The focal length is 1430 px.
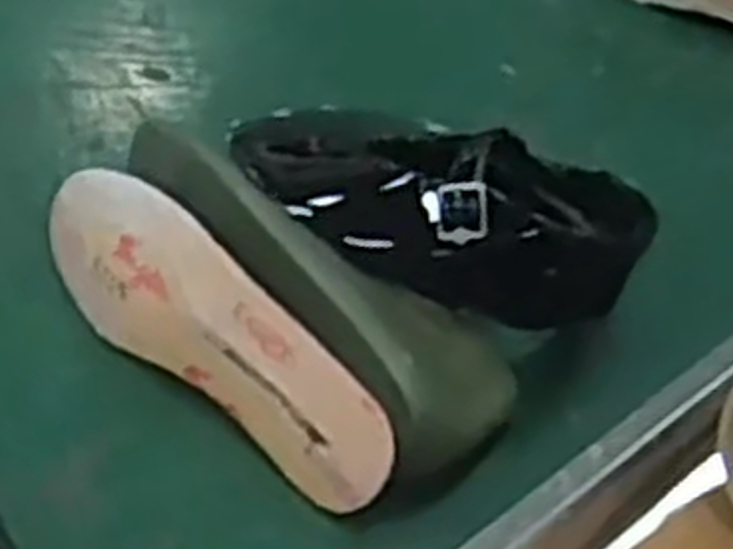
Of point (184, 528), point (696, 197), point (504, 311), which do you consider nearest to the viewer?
point (184, 528)

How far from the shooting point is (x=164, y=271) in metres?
0.573

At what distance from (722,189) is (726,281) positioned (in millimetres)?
70

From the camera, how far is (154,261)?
574mm

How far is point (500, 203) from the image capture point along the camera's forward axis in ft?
1.945

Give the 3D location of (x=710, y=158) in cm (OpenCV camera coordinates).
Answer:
(17.7, -6.1, 76.1)

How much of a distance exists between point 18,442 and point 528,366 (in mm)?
217

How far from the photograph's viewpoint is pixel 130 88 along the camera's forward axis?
708 mm

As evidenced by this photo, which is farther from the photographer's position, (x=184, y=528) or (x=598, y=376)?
(x=598, y=376)

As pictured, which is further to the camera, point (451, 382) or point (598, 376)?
point (598, 376)

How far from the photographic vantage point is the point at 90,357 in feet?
1.919

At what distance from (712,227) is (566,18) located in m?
0.162

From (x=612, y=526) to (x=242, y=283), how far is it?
167mm

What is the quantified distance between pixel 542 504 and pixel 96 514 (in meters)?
0.168

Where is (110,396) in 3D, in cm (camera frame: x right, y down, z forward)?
(-10.3, 4.9, 57.4)

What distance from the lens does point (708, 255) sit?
2.317ft

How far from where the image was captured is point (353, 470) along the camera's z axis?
0.544 meters

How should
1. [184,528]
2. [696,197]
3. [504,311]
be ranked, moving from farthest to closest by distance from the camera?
[696,197] > [504,311] > [184,528]

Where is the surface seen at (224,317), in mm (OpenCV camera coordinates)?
(-56, 17, 564)

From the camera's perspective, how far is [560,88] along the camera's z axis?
77.9 cm

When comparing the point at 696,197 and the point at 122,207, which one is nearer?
the point at 122,207

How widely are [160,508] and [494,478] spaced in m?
0.131

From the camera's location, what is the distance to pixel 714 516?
505mm
